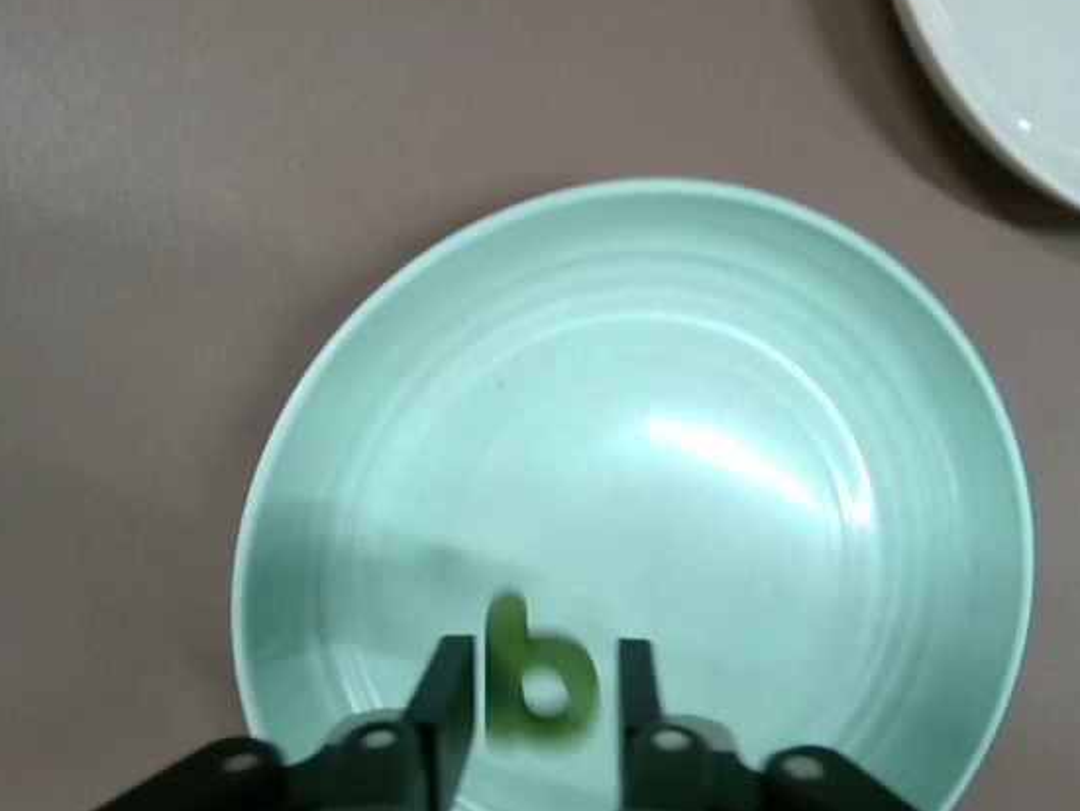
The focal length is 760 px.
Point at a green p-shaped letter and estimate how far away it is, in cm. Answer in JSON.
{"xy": [519, 654], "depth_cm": 15.1}
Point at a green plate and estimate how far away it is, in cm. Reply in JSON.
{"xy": [662, 409], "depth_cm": 20.1}
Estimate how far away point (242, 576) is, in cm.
16.1
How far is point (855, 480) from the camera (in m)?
0.211
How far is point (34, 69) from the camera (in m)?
0.174
